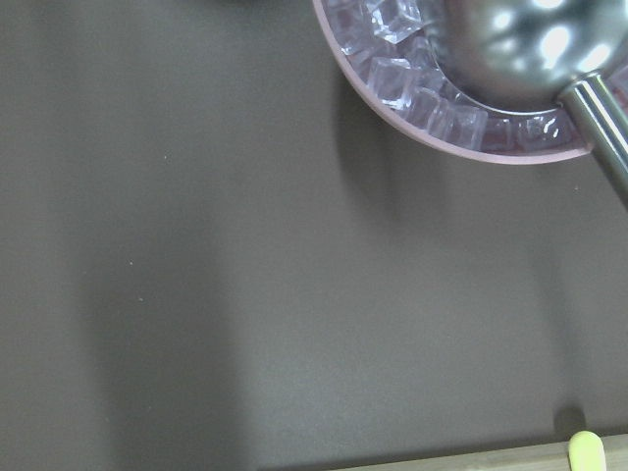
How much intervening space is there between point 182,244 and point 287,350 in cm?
10.1

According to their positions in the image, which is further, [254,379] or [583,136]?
[254,379]

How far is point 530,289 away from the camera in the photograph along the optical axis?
0.309 m

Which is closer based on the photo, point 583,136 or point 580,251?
point 583,136

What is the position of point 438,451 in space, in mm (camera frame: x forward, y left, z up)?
(311, -84, -150)

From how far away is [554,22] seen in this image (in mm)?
198

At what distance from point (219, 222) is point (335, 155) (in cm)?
9.0

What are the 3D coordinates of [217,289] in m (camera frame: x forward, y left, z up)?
(0.308, 0.066, -0.038)

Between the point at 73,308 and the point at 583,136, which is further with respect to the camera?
the point at 73,308

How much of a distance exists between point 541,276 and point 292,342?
0.175 metres

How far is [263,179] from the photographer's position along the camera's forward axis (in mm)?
305

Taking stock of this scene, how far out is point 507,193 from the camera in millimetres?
307

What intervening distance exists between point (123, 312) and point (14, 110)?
0.154 metres

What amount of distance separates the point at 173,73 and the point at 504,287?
0.266 m

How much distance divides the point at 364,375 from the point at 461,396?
0.068 meters

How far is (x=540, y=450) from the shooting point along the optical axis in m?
0.307

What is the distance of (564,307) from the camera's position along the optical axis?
30.9 cm

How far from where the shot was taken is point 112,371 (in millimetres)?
309

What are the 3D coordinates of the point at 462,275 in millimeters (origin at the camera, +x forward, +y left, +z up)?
(308, -100, -28)

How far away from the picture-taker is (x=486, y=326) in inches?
12.17

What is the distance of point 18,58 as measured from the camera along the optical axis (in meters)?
0.302
